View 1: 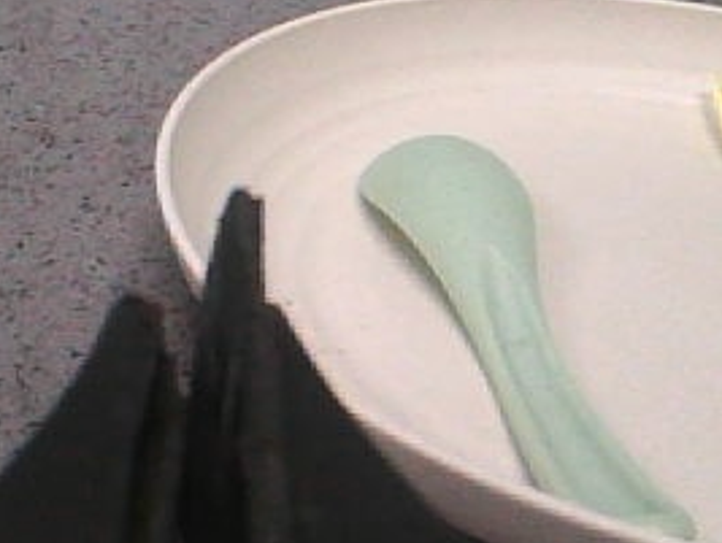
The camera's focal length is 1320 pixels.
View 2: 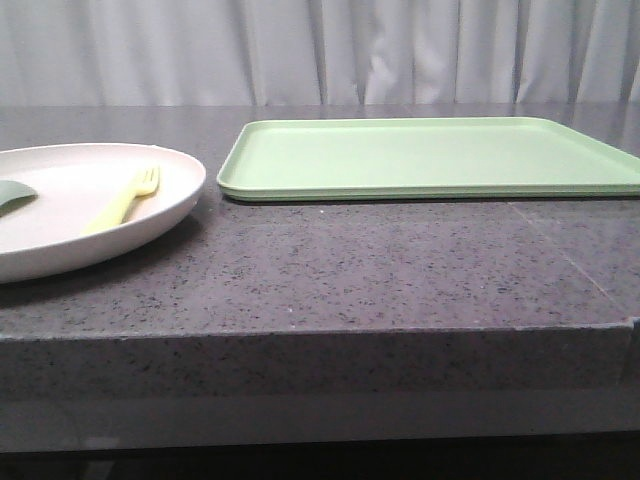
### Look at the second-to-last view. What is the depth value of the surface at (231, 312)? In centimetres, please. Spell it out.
Twelve centimetres.

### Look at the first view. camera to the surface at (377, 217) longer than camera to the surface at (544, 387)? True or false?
True.

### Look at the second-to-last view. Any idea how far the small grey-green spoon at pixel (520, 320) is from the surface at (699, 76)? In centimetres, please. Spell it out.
Fourteen centimetres.

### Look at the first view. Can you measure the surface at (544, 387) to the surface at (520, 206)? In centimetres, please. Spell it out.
Five centimetres.

